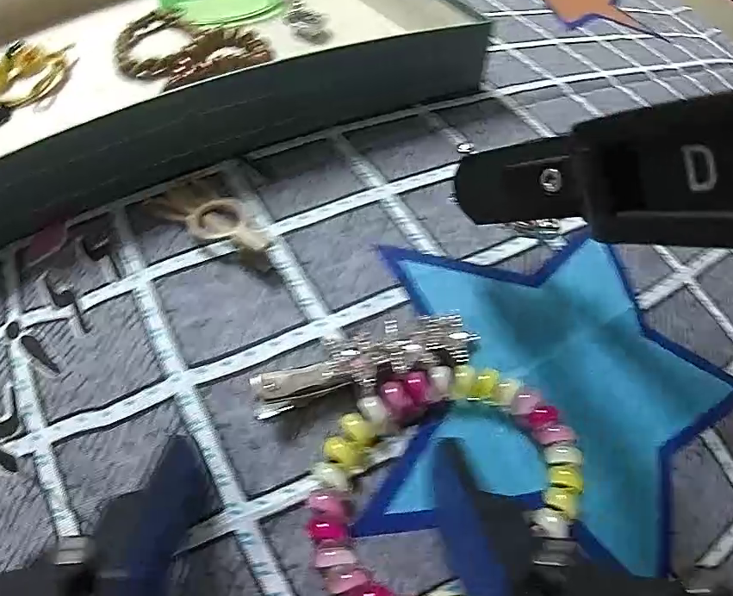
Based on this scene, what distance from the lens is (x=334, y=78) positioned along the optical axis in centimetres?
18.5

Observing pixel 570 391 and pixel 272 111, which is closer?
pixel 570 391

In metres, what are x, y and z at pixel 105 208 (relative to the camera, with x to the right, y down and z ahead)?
(-0.091, -0.032, 0.170)

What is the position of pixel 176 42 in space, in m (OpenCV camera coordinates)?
(-0.093, -0.131, 0.235)

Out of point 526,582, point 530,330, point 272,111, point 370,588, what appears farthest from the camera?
point 272,111

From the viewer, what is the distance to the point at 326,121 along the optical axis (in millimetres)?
199

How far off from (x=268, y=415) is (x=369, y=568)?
0.151 ft

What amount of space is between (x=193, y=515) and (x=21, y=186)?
11.7 centimetres

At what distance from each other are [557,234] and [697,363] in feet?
0.22

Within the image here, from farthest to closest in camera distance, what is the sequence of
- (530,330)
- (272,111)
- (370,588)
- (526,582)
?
(272,111) > (530,330) > (370,588) > (526,582)

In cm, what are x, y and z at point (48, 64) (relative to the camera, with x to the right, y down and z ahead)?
(-16.3, -12.5, 22.3)

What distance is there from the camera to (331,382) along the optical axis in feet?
0.44

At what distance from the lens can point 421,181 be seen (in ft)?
0.62

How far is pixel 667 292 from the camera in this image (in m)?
0.17

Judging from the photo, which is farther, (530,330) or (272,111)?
(272,111)

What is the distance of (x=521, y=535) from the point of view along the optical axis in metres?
0.08

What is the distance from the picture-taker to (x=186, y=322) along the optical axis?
145mm

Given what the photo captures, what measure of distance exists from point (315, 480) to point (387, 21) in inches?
9.65

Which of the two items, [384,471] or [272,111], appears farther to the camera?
[272,111]

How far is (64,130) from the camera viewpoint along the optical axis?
0.459ft

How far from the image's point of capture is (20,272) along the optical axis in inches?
5.89

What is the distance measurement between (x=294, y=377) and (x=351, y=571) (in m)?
0.05

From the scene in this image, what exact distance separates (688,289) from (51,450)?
21.3 centimetres
